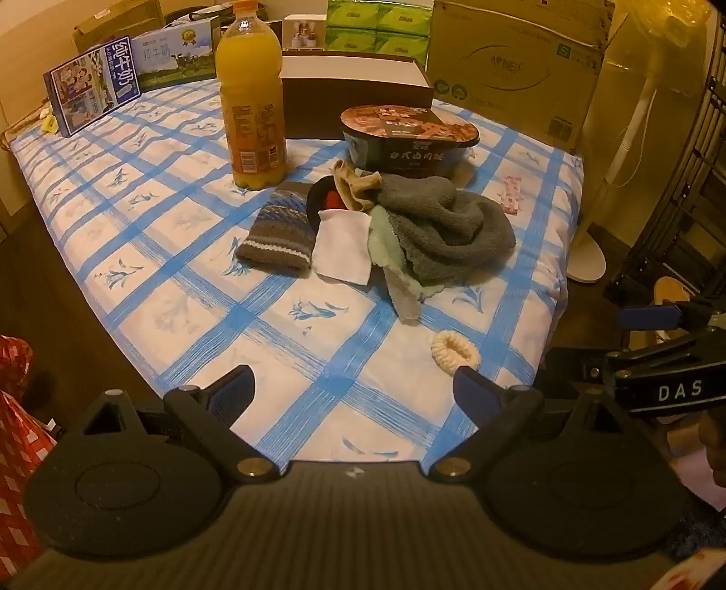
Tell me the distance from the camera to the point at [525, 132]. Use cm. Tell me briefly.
The scene depth at the point at [525, 132] is 66.9cm.
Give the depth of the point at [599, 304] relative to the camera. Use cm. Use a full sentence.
Looking through the camera, the point at [599, 304] is about 98.8cm away.
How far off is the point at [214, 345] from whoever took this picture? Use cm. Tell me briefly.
From the lens, the point at [214, 345] is about 30.5cm away.
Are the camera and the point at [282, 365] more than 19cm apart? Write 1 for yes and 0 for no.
1
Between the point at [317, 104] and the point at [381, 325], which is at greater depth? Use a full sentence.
Between the point at [317, 104] and the point at [381, 325], the object deeper in the scene is the point at [317, 104].
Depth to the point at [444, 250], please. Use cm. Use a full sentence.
The z-distance from the camera to the point at [444, 250] is 33.9cm.
